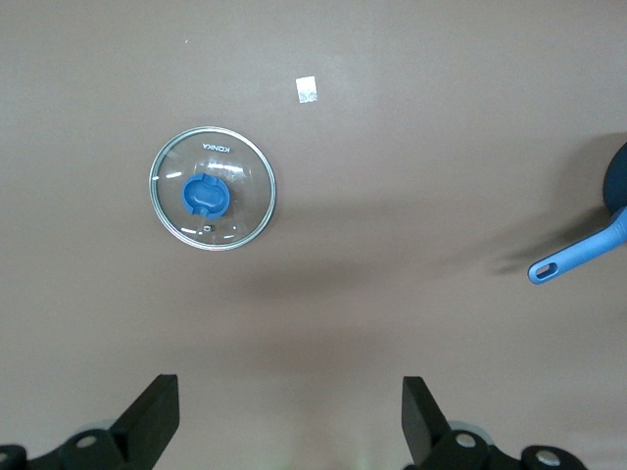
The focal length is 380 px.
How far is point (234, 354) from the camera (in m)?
0.602
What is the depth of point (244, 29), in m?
0.477
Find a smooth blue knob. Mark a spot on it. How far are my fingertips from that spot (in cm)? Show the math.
Where the fingertips would meet: pixel (292, 382), depth ≈ 16.4 cm
Smooth blue knob: pixel (206, 196), depth ≈ 49.2 cm
Forward = object depth - fingertip depth = 49.2 - 16.4 = 32.8 cm
Right of the fingertips ≈ -13.3 cm
Down from the fingertips ≈ -11.8 cm
Straight-line distance = sqrt(forward^2 + right^2 + down^2) = sqrt(32.8^2 + (-13.3)^2 + (-11.8)^2) = 37.3 cm
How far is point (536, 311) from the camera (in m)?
0.598
